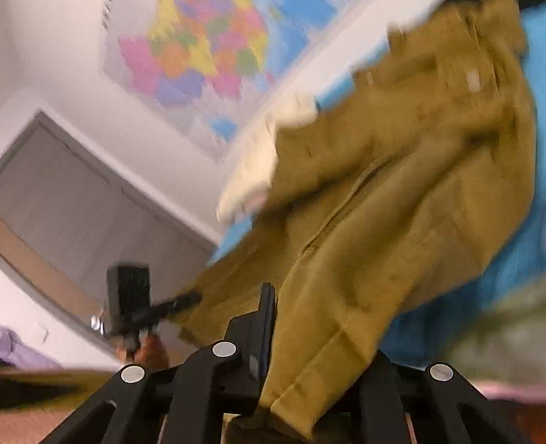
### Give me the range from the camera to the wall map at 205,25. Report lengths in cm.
The wall map at 205,25 sits about 61.3 centimeters away.

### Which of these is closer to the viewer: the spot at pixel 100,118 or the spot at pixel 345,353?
Pretty sure it's the spot at pixel 345,353.

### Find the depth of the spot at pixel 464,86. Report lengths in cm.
About 19.3 centimeters from the camera.

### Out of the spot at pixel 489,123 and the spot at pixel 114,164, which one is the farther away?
It's the spot at pixel 114,164.

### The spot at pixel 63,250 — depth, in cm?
148.4 centimeters, roughly.

